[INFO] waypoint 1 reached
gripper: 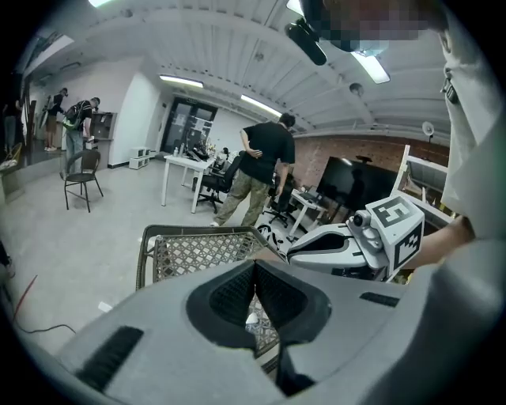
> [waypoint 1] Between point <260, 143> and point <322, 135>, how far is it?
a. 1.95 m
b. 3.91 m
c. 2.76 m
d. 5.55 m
c
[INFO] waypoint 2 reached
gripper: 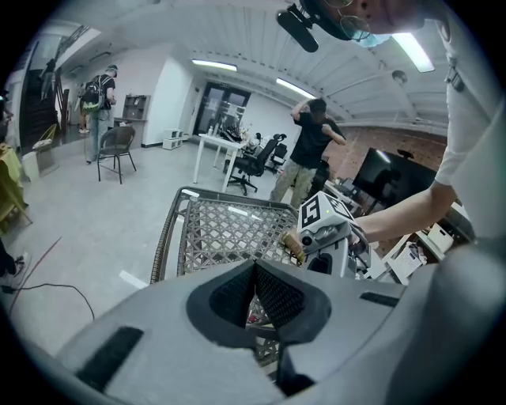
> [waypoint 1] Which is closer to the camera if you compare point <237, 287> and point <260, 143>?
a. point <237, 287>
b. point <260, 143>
a
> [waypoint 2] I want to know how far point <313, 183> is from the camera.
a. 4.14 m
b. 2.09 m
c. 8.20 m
b
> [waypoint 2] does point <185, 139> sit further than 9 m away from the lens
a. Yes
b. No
b
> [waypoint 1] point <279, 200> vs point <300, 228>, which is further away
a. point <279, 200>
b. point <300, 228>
b
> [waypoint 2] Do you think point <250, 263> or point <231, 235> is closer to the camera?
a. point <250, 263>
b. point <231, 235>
a
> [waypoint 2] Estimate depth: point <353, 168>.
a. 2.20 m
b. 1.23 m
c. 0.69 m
a
